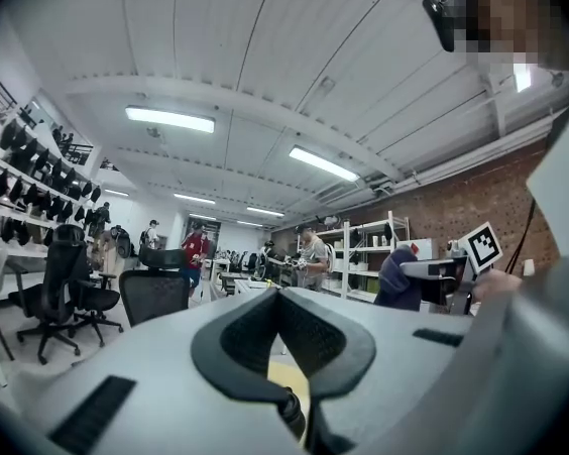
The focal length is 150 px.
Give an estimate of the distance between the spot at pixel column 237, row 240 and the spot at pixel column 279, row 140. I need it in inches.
160.5 in
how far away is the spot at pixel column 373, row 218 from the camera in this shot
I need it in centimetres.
307.5 cm
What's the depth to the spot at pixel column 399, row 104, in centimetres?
120.8 cm
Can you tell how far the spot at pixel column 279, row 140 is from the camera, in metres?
2.145 m
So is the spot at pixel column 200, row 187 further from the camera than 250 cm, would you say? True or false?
True
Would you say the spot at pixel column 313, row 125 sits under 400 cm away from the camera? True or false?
True
